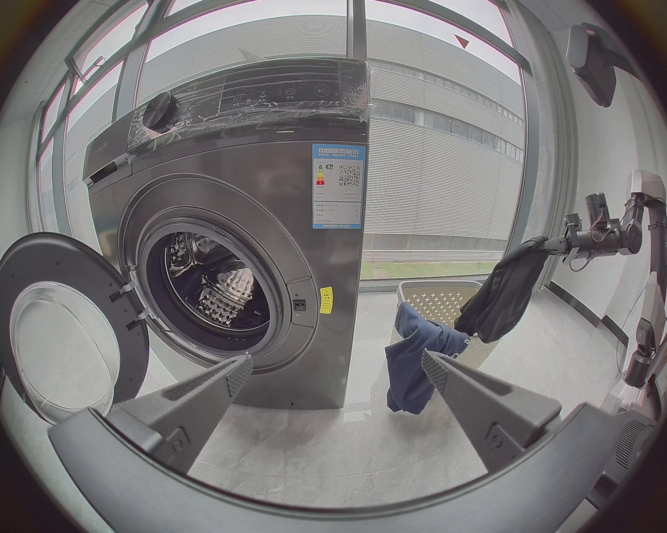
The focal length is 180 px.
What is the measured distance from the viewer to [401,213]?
40.70 inches

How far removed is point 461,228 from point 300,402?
138.3 centimetres

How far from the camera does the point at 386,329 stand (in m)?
0.87

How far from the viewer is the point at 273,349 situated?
35.3 centimetres

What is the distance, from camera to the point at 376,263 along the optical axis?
116.6cm

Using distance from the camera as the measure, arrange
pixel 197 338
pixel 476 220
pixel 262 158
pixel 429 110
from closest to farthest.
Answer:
pixel 262 158 → pixel 197 338 → pixel 429 110 → pixel 476 220

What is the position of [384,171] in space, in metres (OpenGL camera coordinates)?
(0.286, 0.533, -0.917)

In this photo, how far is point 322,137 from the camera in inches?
7.48

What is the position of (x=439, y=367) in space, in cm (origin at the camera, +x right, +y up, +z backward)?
(5.7, -5.4, -8.0)

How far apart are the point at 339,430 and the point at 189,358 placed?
0.49m

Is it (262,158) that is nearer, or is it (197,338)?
(262,158)

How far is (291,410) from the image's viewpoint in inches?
19.58

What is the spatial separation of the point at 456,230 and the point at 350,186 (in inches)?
48.78

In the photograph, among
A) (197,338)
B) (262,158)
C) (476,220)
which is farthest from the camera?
(476,220)

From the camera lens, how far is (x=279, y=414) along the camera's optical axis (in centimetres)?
48.0

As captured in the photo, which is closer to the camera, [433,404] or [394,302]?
[433,404]

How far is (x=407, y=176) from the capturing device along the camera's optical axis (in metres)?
0.94

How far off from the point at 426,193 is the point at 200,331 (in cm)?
125.3

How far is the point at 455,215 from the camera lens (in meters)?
1.06

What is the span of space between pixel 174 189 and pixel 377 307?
1.02 metres

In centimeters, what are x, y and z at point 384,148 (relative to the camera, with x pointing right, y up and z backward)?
(27.9, 64.9, -86.2)

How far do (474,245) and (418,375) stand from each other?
1279mm

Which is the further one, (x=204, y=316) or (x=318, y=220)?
(x=204, y=316)
